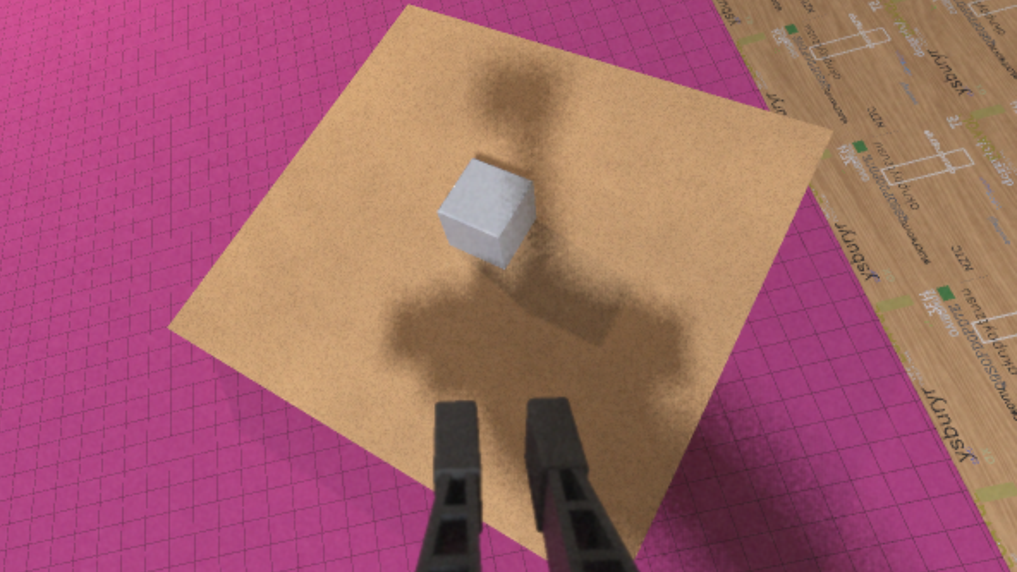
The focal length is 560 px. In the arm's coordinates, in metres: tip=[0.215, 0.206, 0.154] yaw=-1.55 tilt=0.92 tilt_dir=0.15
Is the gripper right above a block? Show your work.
Block: pixel (488, 212)
Spot straight below the gripper: (526, 476)
Offset right in the picture ≈ -0.007 m
Offset up in the picture ≈ 0.108 m
Picture right, in the arm's axes = (cos(yaw), sin(yaw)) = (cos(-1.55), sin(-1.55)) = (0.021, -1.000)
Picture up, in the arm's axes = (-sin(yaw), cos(yaw)) = (1.000, 0.021)
Move = offset right × picture right + offset up × picture up = -0.007 × (0.021, -1.000) + 0.108 × (1.000, 0.021) = (0.108, 0.009) m
Goal = tip + move = (0.215, 0.206) + (0.108, 0.009) = (0.323, 0.215) m
Distance to move = √(0.108² + 0.009²) = 0.108 m
Lined up (within 0.02 m)? 0.108 ≥ 0.02, so no
